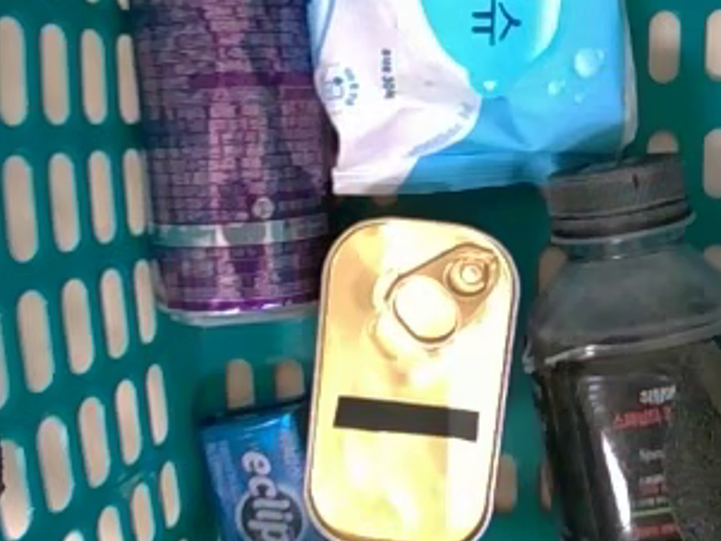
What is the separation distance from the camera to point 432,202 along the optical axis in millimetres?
300

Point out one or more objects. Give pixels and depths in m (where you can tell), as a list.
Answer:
- small blue packet [274,515]: 0.316 m
- clear bottle [628,515]

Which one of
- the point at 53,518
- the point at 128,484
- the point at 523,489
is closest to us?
the point at 53,518

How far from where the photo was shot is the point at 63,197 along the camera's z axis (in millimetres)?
255

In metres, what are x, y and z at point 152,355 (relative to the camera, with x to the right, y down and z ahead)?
(-0.066, 0.027, 0.300)

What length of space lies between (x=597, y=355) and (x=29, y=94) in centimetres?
16.4

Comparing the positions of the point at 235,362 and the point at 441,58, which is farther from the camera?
the point at 235,362

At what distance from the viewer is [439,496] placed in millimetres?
280

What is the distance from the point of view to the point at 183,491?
31.9cm

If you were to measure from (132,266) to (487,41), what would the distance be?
4.94 inches

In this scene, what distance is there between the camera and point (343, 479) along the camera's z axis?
0.283 metres

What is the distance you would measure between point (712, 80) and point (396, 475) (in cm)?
16.2

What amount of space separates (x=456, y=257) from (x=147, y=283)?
98 mm

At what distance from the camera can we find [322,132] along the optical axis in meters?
0.282

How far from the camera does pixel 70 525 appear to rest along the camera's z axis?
0.851 feet

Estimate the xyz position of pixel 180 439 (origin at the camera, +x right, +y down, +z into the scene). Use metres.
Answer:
(-0.061, 0.057, 0.318)

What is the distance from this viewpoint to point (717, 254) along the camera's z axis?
1.010 feet

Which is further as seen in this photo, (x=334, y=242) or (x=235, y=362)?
(x=235, y=362)
